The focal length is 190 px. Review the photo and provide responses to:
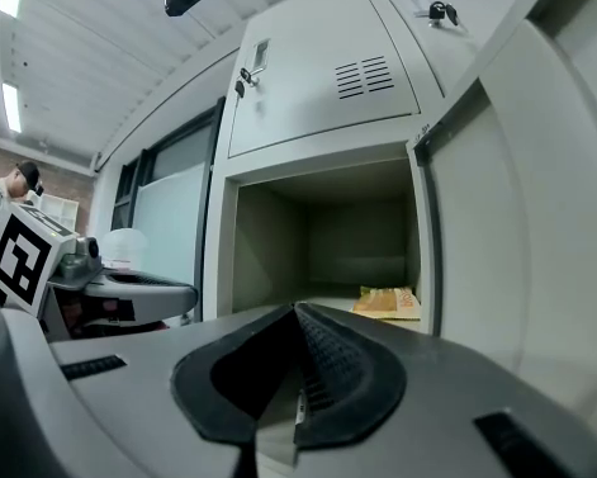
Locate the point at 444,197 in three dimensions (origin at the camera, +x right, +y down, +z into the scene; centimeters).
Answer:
(12.3, -3.1, 13.6)

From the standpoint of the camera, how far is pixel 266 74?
9.59 inches

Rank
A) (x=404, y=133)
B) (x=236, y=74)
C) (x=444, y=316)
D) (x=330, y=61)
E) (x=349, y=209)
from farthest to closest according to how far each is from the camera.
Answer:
(x=349, y=209), (x=236, y=74), (x=330, y=61), (x=404, y=133), (x=444, y=316)

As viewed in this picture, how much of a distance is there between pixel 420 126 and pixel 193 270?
1.561 metres

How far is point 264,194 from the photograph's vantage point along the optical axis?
0.397 meters

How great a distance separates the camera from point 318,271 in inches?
24.46

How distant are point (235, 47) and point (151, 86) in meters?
1.204

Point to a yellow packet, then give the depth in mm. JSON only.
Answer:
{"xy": [385, 302], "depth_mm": 280}

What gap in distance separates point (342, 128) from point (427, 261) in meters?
0.160

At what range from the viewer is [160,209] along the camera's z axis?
1.729 metres

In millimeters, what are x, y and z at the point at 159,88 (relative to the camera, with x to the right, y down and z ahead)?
(-1487, -1535, 1348)

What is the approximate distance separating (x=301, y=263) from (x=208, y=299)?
1.133 feet

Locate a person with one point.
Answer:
(6, 199)

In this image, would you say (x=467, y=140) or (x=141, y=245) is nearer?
(x=467, y=140)

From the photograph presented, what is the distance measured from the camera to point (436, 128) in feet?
0.379

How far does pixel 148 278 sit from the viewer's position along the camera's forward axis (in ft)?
0.584

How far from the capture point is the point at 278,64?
23.5cm

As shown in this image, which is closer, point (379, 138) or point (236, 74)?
point (379, 138)

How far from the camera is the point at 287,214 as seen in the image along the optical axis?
1.605 feet
